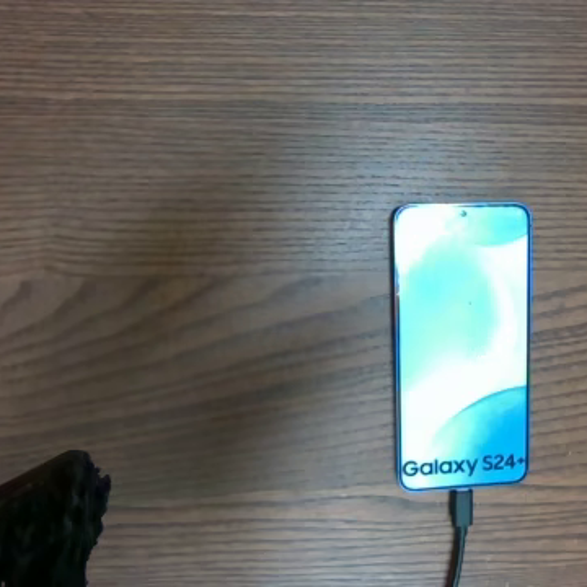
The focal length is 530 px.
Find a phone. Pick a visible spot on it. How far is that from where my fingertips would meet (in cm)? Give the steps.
Where the fingertips would meet: pixel (353, 482), depth: about 9.5 cm
Phone: pixel (460, 242), depth: about 28.5 cm
Ahead = object depth - fingertip depth = 28.5 - 9.5 = 19.0 cm
Right of the fingertips: about 5.6 cm
Down from the fingertips: about -6.2 cm
Distance = sqrt(ahead^2 + right^2 + down^2) = sqrt(19.0^2 + 5.6^2 + (-6.2)^2) = 20.8 cm
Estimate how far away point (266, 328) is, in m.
0.285
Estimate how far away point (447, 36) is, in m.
0.283
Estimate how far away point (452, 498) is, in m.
0.306
